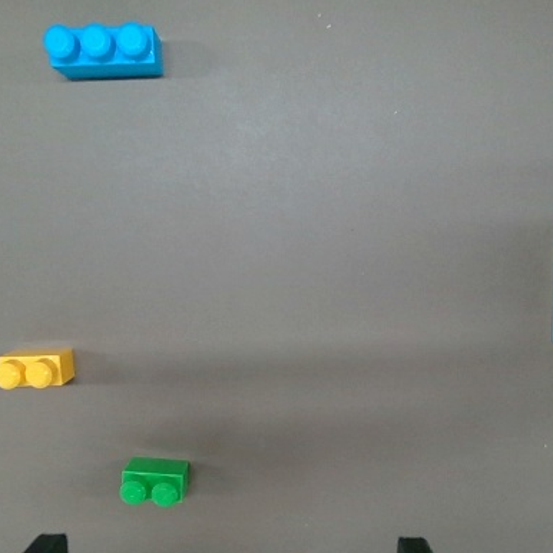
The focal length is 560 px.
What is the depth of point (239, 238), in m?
0.56
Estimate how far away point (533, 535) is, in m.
0.62
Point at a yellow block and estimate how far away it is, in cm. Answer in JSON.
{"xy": [39, 368], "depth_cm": 53.5}
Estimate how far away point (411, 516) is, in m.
0.62
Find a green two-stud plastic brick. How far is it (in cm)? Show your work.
Location: (159, 482)
Edge pixels: (122, 480), (188, 483)
Size in pixels = √((188 − 122)² + (483 − 480)²) = 66 px
Actual size ≈ 6.6 cm
Distance = focal length × actual size / size in pixels = 560 × 6.6 / 66 = 56.0 cm
